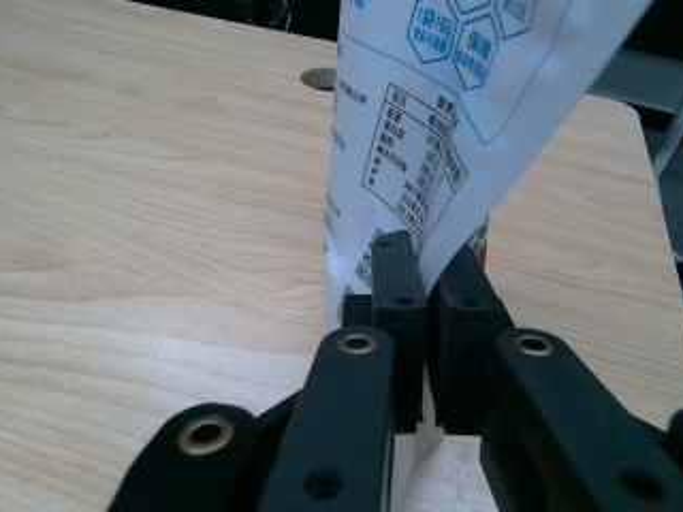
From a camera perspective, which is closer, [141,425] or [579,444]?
[579,444]

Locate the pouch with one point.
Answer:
[430, 137]

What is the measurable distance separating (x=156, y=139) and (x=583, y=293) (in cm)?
26.2

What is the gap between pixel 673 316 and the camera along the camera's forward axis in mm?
202

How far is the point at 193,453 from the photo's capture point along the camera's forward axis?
5.6cm

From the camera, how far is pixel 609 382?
0.176 metres

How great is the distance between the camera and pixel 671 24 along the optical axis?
120.5cm

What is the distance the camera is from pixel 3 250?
22.3cm

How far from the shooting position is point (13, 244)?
226 mm

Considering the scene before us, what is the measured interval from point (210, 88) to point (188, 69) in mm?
42

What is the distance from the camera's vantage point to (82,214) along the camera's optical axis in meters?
0.243

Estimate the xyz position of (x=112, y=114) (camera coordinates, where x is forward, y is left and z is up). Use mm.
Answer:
(322, 152, 95)

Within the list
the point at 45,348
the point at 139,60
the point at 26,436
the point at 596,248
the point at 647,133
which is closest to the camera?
the point at 26,436

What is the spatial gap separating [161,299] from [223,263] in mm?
31

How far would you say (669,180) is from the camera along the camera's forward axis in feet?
4.755

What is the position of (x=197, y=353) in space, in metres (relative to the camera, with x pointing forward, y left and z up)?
(0.183, 0.055, -0.037)

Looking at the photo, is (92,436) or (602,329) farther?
(602,329)

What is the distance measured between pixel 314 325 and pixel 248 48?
32.3 cm
